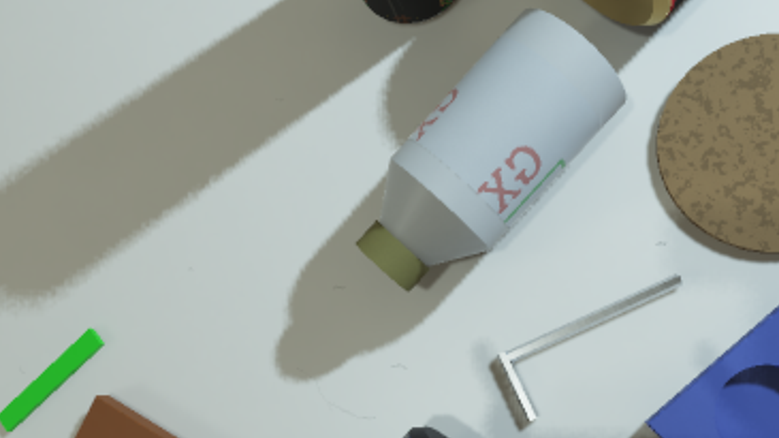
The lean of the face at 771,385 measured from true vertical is 90 degrees.
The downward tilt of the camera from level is 73 degrees.
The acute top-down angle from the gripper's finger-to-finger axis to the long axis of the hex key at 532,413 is 23 degrees.
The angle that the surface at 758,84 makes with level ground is 0 degrees.
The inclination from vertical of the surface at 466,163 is 82 degrees.
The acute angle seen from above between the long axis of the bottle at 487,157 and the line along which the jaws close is 45 degrees.
